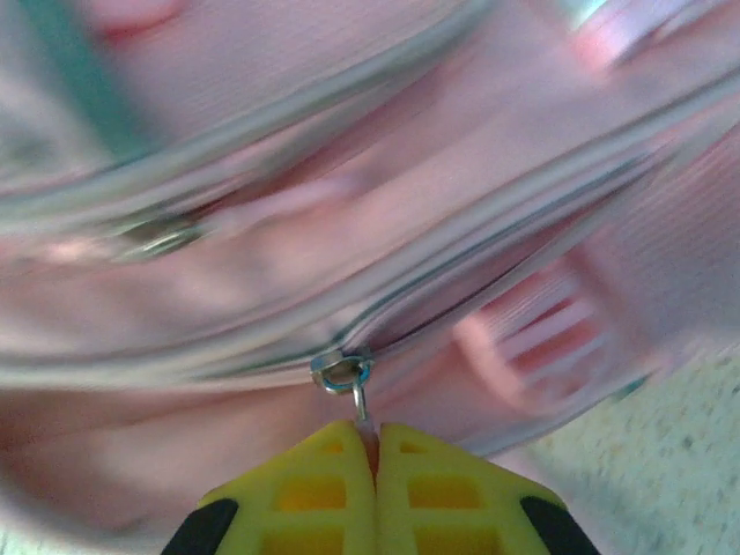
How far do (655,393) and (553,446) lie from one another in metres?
0.043

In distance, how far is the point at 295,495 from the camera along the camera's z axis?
7.1 cm

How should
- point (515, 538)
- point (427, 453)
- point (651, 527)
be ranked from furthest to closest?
point (651, 527), point (427, 453), point (515, 538)

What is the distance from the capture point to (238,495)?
2.54 inches

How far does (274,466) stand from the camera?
7.3 centimetres

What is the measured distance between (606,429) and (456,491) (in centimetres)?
11.7

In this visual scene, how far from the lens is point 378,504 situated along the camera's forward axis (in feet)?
0.204

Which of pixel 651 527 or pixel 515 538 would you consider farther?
pixel 651 527

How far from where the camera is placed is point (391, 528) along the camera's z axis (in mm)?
57

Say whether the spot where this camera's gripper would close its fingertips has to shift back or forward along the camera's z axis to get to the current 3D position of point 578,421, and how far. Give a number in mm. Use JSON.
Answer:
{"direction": "forward", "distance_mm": 69}

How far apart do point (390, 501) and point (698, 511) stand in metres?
0.153

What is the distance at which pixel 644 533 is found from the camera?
0.501 feet

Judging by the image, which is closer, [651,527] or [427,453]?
[427,453]

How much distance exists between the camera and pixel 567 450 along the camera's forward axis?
160mm

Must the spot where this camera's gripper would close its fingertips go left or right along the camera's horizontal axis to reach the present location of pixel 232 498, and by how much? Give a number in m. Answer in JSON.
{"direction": "left", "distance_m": 0.021}

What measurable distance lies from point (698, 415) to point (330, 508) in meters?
0.156

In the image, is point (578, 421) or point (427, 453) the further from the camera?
point (578, 421)

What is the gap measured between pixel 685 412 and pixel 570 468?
4.7cm

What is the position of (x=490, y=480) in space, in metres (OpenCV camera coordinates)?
(0.018, 0.030, 0.068)

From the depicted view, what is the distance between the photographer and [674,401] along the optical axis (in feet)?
0.535

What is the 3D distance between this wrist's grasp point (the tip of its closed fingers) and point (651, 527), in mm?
122

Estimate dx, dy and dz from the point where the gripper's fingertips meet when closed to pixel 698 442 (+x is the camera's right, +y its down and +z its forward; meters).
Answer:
(0.116, 0.023, 0.068)

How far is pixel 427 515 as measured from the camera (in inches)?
2.36

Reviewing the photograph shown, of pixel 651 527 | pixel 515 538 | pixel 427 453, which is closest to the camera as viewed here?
pixel 515 538

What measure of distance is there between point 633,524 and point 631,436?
0.095 ft

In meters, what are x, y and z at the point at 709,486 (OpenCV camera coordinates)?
(0.119, 0.072, 0.158)

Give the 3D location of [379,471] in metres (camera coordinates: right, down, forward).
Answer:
(0.001, 0.030, 0.071)
